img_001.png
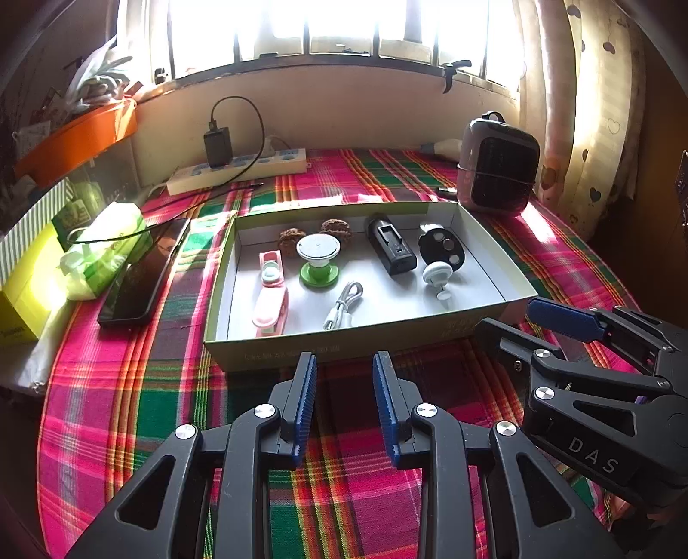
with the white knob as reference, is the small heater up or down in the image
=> up
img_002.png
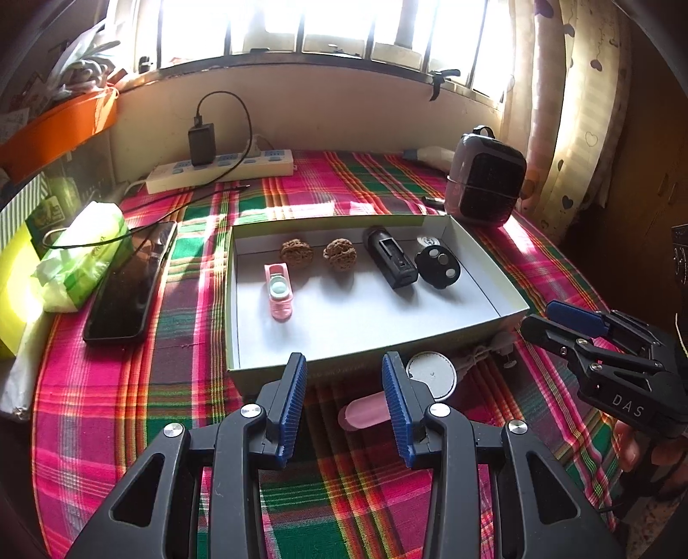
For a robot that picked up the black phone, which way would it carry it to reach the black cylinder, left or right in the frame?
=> right
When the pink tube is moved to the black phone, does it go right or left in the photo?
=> left
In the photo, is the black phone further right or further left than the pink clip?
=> left
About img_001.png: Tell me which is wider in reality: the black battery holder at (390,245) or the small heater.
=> small heater
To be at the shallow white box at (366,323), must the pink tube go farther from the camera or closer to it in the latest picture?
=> farther
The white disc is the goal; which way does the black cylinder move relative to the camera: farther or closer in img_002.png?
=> closer
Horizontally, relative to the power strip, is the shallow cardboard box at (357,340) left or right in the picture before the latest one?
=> right
